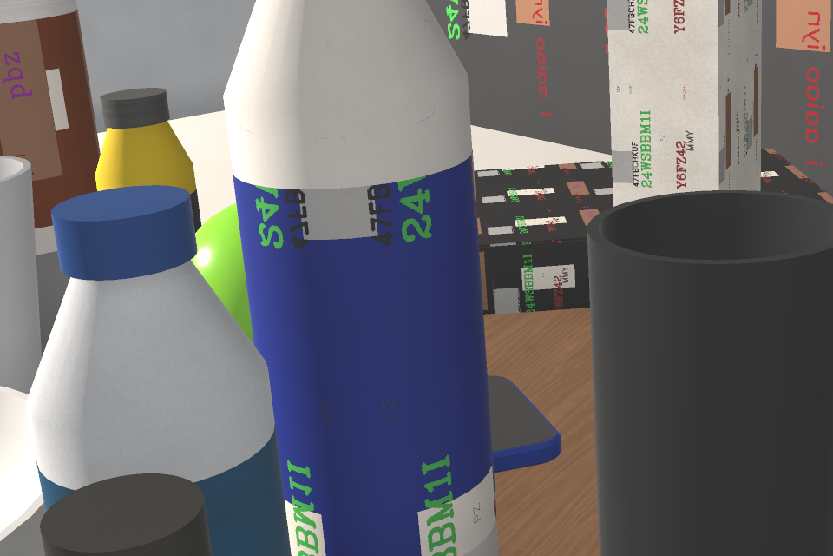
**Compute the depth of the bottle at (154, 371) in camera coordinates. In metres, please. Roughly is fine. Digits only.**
0.27

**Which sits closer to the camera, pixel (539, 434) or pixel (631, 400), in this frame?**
pixel (631, 400)

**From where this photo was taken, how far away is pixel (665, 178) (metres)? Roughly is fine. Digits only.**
0.47

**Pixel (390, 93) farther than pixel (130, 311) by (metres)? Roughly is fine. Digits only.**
0.05

